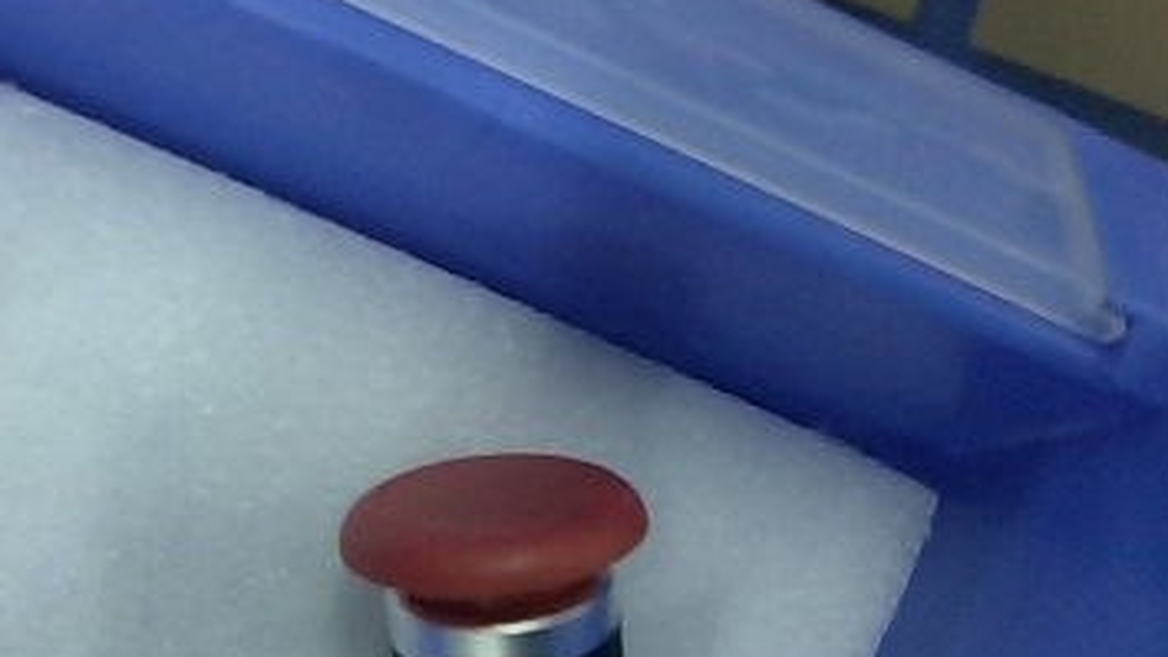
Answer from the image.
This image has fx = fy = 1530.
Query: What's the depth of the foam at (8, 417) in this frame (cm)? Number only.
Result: 19.9
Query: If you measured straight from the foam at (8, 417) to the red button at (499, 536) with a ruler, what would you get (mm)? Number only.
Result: 67
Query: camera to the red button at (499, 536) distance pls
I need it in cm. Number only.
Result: 17.9
